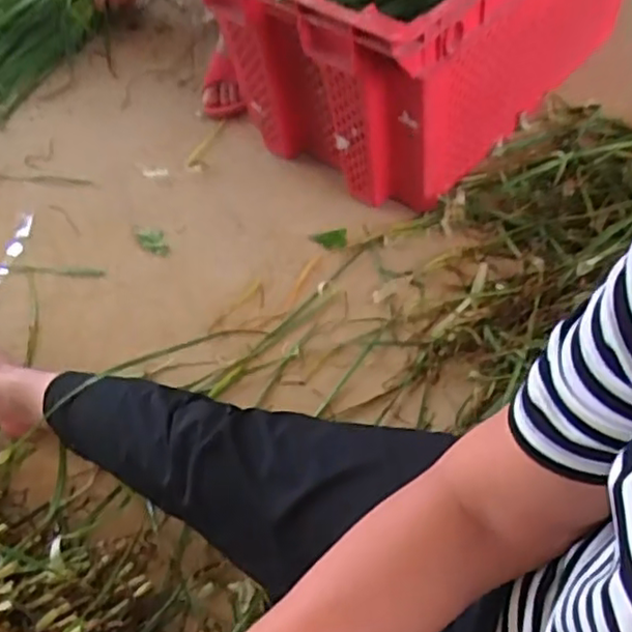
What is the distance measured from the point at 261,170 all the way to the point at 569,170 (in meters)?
0.457

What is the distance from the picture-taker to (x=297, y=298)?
966 millimetres

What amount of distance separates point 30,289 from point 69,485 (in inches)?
13.05

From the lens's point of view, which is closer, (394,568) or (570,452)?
(570,452)

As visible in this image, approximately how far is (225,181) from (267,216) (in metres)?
0.086

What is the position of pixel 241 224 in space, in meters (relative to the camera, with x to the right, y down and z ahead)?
(-0.108, -0.132, 1.066)

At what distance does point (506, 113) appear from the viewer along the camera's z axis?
1.067m

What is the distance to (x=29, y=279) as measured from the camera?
104.5 cm

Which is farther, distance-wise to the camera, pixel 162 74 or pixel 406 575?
pixel 162 74

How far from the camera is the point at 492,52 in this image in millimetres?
941

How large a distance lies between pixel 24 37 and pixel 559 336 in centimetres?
126.9

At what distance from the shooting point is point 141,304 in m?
0.976

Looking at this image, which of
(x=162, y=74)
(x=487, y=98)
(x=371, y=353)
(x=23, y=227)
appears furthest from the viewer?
(x=162, y=74)

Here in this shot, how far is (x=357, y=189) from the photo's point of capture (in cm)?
104.8

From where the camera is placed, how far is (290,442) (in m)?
0.580

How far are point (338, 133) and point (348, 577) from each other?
74.6 cm

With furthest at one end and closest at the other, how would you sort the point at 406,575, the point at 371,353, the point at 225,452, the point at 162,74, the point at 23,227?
1. the point at 162,74
2. the point at 23,227
3. the point at 371,353
4. the point at 225,452
5. the point at 406,575

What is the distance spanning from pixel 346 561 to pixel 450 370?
528mm

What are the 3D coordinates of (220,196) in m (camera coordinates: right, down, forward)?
(-0.142, -0.175, 1.086)

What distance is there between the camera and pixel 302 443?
57.5cm

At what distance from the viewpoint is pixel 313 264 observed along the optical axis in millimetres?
998

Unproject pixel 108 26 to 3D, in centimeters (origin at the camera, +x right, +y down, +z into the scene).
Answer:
(-39.1, -54.2, 141.4)
